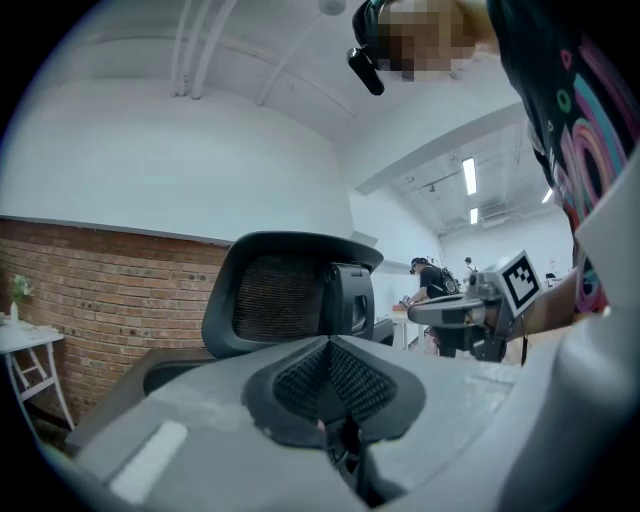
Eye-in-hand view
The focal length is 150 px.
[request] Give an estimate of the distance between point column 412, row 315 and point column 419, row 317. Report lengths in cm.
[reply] 1.0 cm
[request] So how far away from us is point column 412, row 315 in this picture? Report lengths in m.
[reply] 0.167 m
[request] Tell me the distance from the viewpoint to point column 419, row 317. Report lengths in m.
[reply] 0.159 m
